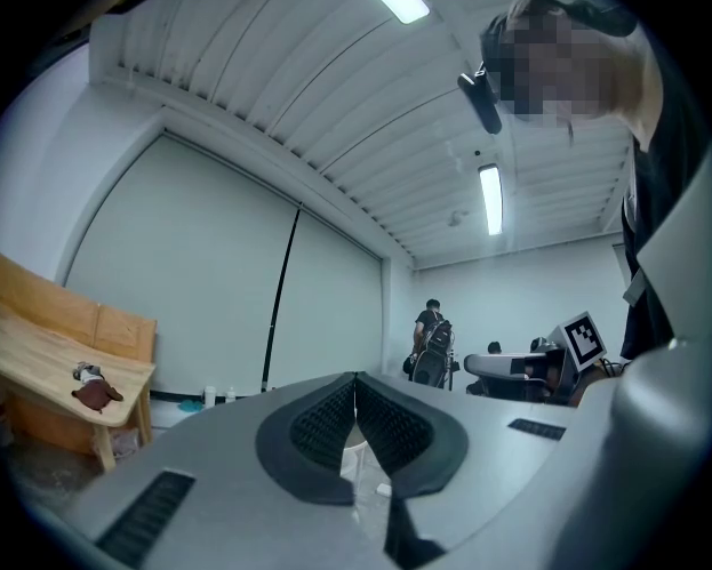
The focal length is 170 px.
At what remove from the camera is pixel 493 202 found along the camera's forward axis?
4.932 feet

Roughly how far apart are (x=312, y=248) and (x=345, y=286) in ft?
2.21

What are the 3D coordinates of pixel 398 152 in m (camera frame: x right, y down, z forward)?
(0.451, -1.413, 1.555)

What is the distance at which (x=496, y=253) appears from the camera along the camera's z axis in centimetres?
260.5

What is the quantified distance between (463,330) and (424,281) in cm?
124.8

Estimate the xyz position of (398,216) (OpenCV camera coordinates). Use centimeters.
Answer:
(65.4, -106.3, 253.4)

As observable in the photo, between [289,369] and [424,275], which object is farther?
[424,275]

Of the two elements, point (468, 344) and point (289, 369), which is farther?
point (468, 344)

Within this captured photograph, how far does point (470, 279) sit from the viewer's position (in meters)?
2.90

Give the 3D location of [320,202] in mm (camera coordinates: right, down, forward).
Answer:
(-435, -1021, 1997)

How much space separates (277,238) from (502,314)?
351.3cm

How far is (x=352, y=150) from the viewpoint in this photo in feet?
5.20

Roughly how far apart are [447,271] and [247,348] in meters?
3.47

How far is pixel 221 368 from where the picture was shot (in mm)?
1079

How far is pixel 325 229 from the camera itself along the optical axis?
2.22m

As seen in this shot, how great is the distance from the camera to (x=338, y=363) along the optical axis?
200.0cm

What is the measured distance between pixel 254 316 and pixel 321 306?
773 millimetres

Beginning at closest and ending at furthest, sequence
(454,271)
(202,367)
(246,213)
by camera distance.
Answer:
(202,367)
(246,213)
(454,271)

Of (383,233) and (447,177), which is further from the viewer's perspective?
(383,233)

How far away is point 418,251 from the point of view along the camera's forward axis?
3405mm

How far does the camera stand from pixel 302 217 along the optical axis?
1972 millimetres

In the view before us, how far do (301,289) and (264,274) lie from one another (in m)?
0.42

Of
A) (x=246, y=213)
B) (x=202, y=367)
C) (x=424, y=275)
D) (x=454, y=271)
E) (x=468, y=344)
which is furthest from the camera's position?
(x=424, y=275)
